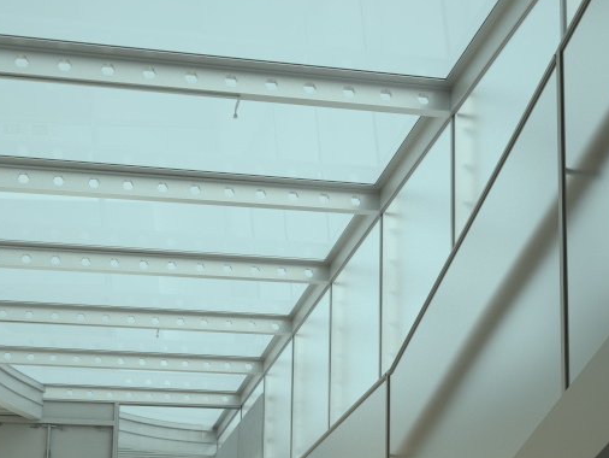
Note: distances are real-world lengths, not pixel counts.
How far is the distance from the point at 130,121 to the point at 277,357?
5673mm

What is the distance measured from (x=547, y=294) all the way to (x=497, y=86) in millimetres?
5103

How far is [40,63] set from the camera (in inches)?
313

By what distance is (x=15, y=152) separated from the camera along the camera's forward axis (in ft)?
30.4

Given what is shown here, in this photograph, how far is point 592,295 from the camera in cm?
269

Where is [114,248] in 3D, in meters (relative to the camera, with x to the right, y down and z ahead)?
(-1.97, 0.20, 11.12)

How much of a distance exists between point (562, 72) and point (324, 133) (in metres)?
6.20

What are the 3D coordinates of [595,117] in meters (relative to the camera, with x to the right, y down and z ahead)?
(0.74, -0.26, 2.88)

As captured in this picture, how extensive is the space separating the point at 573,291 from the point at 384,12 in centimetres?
533

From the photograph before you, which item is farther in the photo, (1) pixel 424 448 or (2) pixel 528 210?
(1) pixel 424 448

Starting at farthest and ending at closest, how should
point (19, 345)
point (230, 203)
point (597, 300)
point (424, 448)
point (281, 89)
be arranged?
1. point (19, 345)
2. point (230, 203)
3. point (281, 89)
4. point (424, 448)
5. point (597, 300)

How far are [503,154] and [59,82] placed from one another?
5.16 metres

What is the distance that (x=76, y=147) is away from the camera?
9.27 m

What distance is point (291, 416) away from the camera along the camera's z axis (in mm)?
12689

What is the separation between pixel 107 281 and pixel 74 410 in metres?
4.29

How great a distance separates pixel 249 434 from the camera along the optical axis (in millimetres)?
15054

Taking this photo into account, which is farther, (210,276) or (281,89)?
(210,276)

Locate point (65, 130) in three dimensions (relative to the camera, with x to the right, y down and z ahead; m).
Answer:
(-1.95, -0.75, 9.01)

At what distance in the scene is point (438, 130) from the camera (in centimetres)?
891

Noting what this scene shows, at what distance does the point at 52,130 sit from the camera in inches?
354

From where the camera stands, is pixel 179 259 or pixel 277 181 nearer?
pixel 277 181

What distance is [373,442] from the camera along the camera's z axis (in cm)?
423

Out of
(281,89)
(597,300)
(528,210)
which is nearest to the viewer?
(597,300)
